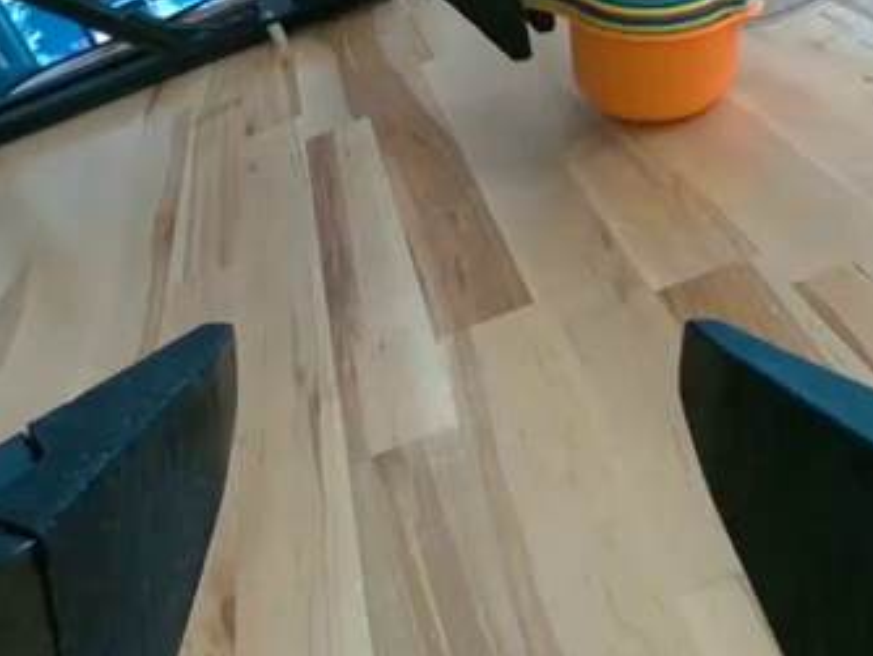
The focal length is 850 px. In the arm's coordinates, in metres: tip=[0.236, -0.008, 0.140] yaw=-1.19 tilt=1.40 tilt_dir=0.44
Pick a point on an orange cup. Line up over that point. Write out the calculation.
Orange cup: pixel (654, 69)
Spot straight below the gripper: below the image
Error right in the image ≈ 0.085 m
Error up in the image ≈ 0.291 m
Image right, in the arm's axes = (cos(yaw), sin(yaw)) = (cos(-1.19), sin(-1.19)) = (0.372, -0.928)
Image up, in the arm's axes = (-sin(yaw), cos(yaw)) = (0.928, 0.372)
Move = error right * image right + error up * image up = 0.085 * (0.372, -0.928) + 0.291 * (0.928, 0.372) = (0.302, 0.029) m
Goal = tip + move = (0.236, -0.008) + (0.302, 0.029) = (0.538, 0.021) m
Distance to move = sqrt(0.302^2 + 0.029^2) = 0.303 m
Already lined up (within 0.02 m)? 0.303 >= 0.02, so no
